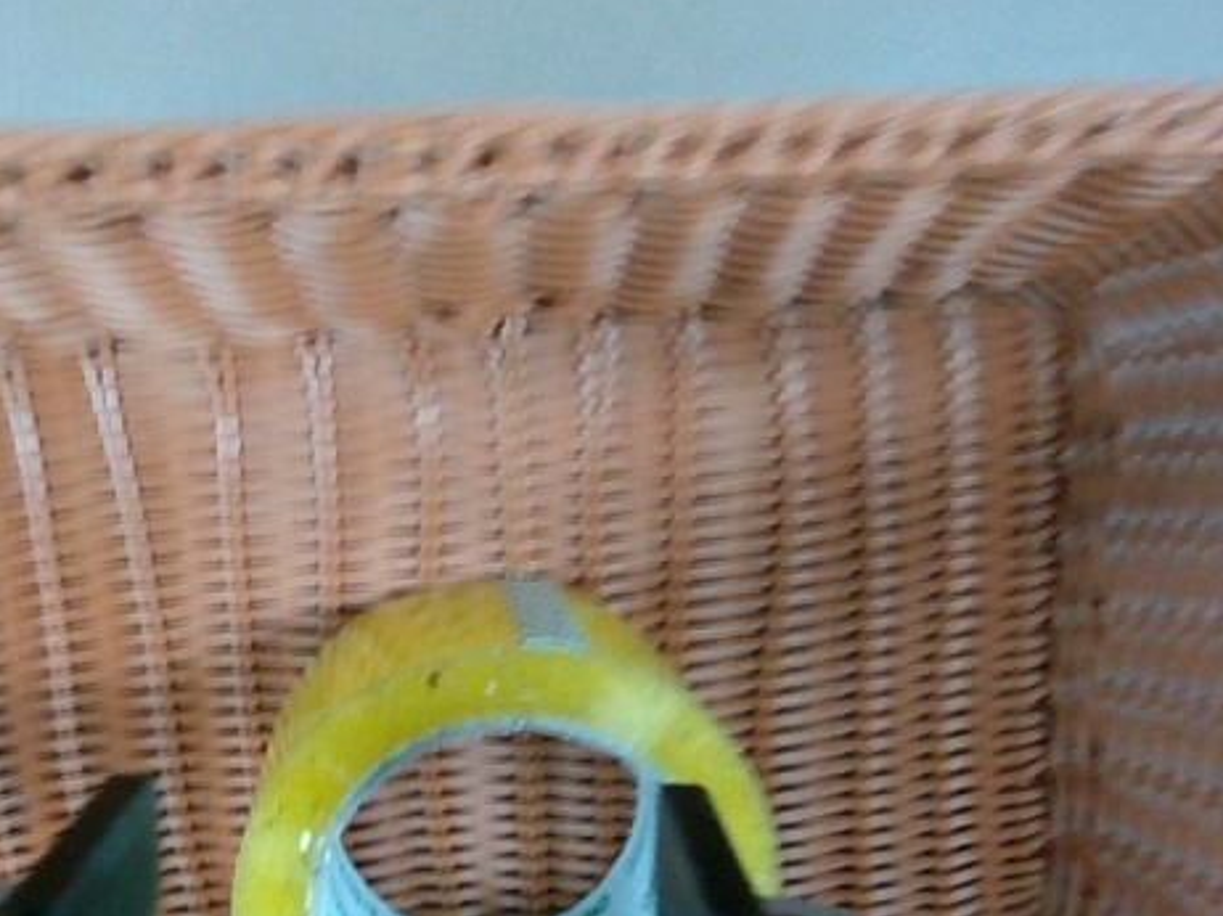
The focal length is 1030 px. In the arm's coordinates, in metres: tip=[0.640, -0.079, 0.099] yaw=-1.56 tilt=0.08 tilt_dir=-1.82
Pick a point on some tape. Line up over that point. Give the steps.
Tape: at (411, 705)
Spot straight below the gripper: (404, 758)
Error right in the picture ≈ 0.001 m
Error up in the picture ≈ 0.011 m
Picture right, in the arm's axes = (cos(yaw), sin(yaw)) = (cos(-1.56), sin(-1.56)) = (0.011, -1.000)
Picture up, in the arm's axes = (-sin(yaw), cos(yaw)) = (1.000, 0.011)
Move = error right × picture right + error up × picture up = 0.001 × (0.011, -1.000) + 0.011 × (1.000, 0.011) = (0.011, -0.001) m
Target = tip + move = (0.640, -0.079) + (0.011, -0.001) = (0.651, -0.080) m
Length of the move = √(0.011² + (-0.001)²) = 0.011 m
Lined up before the move (within 0.02 m)? 0.011 < 0.02, so yes
